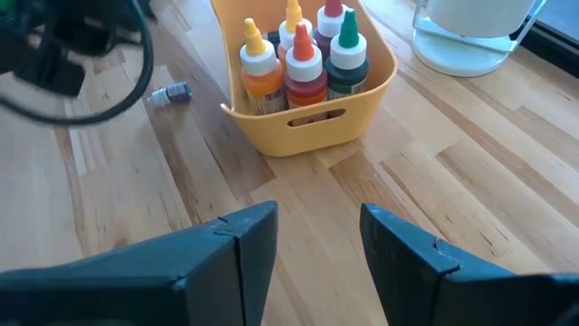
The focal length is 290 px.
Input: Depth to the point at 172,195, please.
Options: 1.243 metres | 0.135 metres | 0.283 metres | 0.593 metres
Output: 0.283 metres
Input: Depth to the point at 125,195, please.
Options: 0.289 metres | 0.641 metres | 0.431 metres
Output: 0.289 metres
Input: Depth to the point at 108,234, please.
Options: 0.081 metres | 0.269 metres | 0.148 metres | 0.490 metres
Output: 0.269 metres
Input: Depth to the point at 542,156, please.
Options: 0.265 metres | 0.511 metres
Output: 0.265 metres
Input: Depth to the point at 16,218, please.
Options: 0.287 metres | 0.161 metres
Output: 0.287 metres
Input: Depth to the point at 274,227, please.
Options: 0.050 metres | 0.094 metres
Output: 0.094 metres
